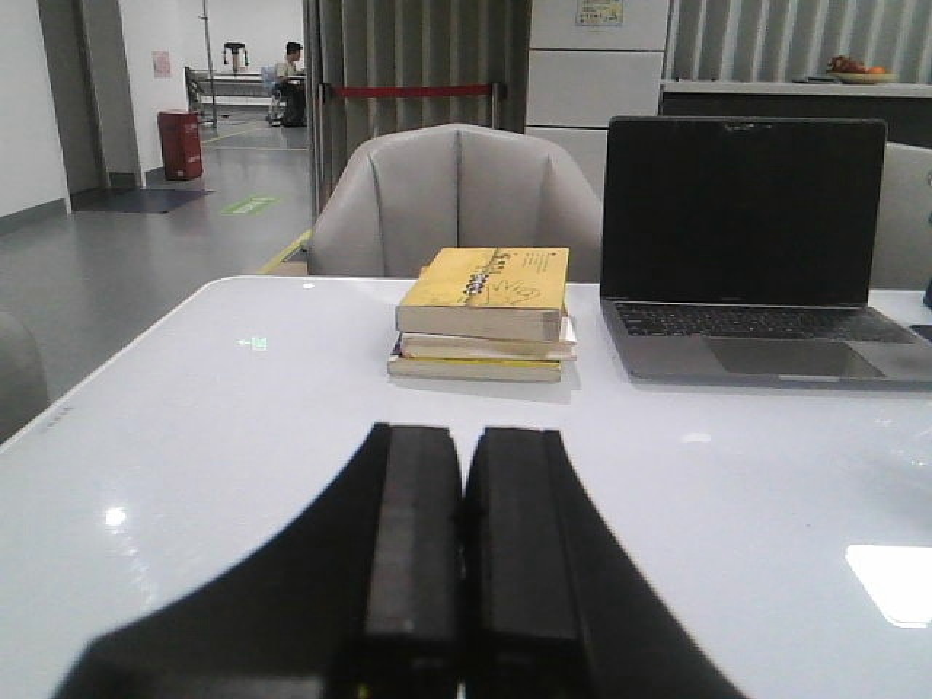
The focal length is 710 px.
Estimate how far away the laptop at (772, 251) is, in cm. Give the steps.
True span ≈ 29.5 cm
Opposite edges: (604, 248), (872, 253)
Span in the image = sqrt((872 - 604)^2 + (253 - 248)^2) = 268 px
Distance = focal length * true span / span in the image = 710 * 29.5 / 268 = 78.2 cm
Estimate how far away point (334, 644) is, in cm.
6.7
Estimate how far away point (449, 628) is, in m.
0.07
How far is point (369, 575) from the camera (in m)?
0.08
